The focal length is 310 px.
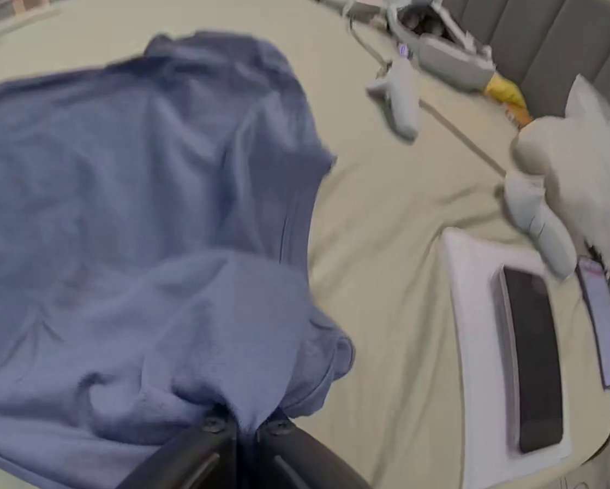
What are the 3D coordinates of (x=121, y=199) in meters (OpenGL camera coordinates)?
(-0.141, 0.038, -0.212)

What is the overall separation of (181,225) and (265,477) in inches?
7.03

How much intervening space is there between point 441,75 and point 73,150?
1.811 ft

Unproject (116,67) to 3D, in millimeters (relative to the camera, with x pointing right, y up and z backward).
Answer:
(-216, 222, -289)

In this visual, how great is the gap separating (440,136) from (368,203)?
183 mm

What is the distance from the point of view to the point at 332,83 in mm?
367

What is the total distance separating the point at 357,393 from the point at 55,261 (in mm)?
227

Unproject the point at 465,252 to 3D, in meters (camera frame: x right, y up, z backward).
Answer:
(0.146, -0.004, -0.262)

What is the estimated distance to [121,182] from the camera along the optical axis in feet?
0.72

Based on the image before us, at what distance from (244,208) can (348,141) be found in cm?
14.8

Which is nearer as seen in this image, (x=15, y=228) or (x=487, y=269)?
(x=15, y=228)

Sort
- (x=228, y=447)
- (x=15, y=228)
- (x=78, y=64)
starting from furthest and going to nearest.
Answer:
(x=78, y=64) > (x=15, y=228) > (x=228, y=447)

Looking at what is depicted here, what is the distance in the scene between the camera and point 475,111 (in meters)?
0.44

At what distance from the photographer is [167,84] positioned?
293 mm

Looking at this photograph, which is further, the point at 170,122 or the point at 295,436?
the point at 170,122

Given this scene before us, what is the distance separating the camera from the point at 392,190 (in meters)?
0.28

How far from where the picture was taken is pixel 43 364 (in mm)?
123

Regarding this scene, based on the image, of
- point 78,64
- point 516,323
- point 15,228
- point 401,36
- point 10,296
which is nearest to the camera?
point 10,296

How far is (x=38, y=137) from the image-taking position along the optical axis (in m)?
0.23

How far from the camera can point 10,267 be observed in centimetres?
15.8

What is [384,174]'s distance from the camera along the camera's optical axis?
11.42 inches

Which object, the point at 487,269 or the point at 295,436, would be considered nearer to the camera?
the point at 295,436

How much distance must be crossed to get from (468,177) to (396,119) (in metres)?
0.11
